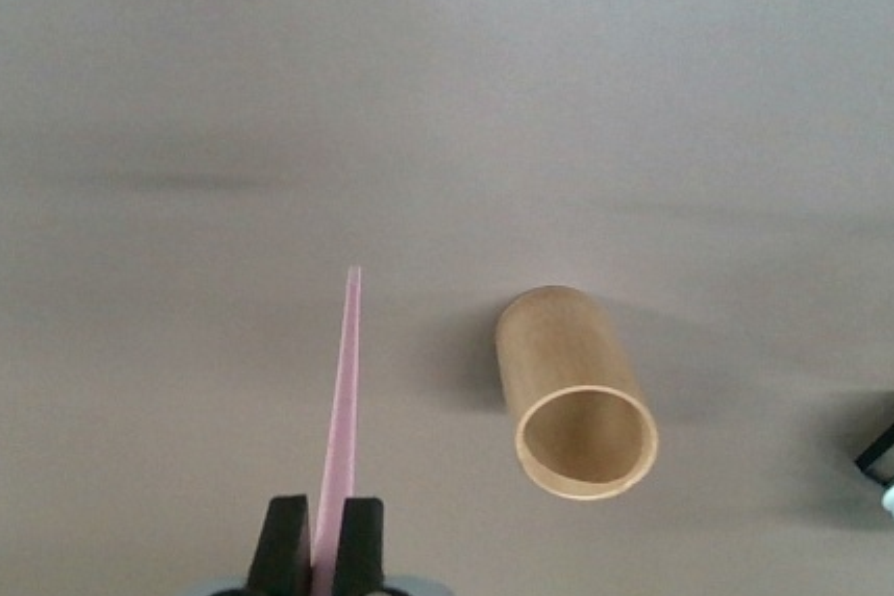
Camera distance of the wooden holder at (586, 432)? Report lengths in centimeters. approximately 52.1 centimeters
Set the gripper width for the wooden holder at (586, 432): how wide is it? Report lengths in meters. approximately 0.077 meters
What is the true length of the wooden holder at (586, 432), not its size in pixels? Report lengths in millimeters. approximately 144 millimeters
